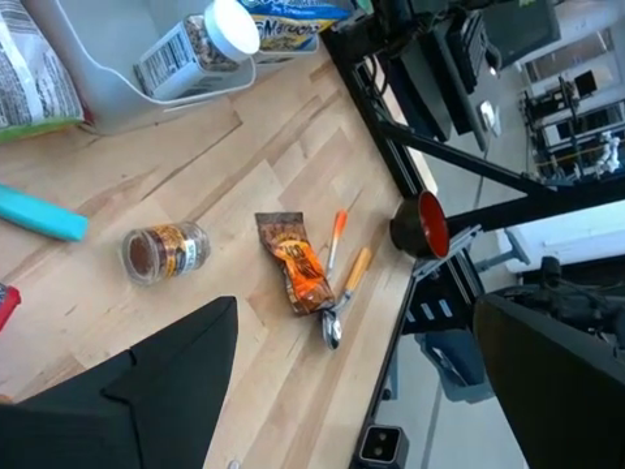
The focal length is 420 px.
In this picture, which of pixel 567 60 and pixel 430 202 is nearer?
pixel 430 202

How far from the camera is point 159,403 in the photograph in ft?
0.218

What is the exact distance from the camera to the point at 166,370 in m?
0.068

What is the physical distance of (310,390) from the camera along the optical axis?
1.469 feet

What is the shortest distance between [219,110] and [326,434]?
361 mm

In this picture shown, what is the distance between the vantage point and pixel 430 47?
41.21 inches

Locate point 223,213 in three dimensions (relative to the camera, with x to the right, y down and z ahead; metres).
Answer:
(-0.086, -0.021, 0.411)

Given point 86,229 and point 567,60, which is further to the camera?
point 567,60

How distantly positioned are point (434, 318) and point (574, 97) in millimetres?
4537

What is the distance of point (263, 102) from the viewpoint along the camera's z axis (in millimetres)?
502

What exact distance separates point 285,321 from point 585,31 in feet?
17.253

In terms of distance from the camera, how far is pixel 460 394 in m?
1.698

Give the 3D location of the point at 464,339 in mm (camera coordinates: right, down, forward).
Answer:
(579, 399, 1588)

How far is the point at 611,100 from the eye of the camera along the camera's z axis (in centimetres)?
417.2

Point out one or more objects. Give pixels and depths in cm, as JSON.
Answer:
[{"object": "snack packet", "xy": [296, 261], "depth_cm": 45.8}, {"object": "small jar", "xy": [164, 248], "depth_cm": 30.3}]

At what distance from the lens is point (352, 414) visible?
1.623ft

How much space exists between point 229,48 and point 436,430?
2.576 metres

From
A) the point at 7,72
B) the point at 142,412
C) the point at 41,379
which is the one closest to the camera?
the point at 142,412
